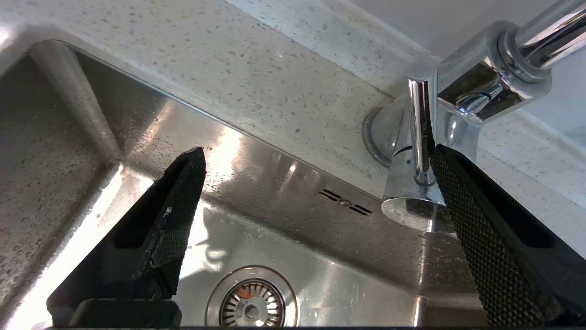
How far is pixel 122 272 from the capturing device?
7.2 centimetres

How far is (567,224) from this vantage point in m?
0.260

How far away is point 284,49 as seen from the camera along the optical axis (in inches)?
9.13

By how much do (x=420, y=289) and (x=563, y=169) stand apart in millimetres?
238

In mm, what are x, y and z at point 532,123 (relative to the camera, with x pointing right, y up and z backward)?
(178, 34, -221)

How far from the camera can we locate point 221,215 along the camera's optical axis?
0.389 meters

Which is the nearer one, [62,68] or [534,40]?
[534,40]

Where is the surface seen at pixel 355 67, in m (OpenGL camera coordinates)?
(0.051, 0.083, -0.245)

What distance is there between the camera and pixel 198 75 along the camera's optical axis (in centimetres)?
19.8

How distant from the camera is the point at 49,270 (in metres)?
0.319

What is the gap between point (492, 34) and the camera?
0.141m

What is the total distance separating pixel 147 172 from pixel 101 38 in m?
0.203

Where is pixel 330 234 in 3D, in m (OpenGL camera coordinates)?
(0.042, -0.073, -0.337)

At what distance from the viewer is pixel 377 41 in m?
0.224

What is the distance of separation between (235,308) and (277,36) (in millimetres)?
309

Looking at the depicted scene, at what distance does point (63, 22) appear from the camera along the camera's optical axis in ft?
0.600

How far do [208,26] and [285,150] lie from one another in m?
0.105

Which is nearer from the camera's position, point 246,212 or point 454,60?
point 454,60

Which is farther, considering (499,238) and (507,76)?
(507,76)

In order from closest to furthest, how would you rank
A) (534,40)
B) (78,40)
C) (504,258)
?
(504,258)
(534,40)
(78,40)

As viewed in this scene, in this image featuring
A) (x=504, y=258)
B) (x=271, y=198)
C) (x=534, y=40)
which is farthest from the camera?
(x=271, y=198)

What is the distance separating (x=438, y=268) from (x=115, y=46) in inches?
13.67

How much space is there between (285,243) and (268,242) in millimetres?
24
